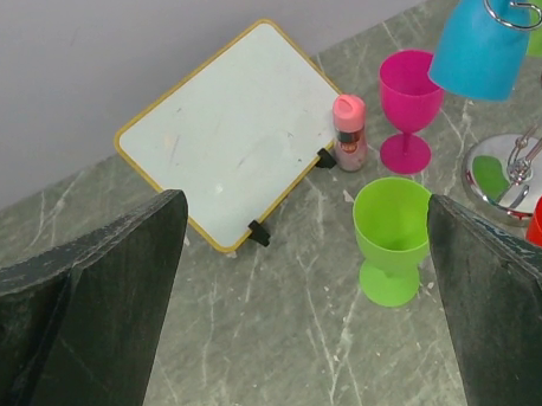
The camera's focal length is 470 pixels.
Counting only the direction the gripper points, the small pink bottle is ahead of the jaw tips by 332 mm.
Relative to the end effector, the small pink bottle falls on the right.
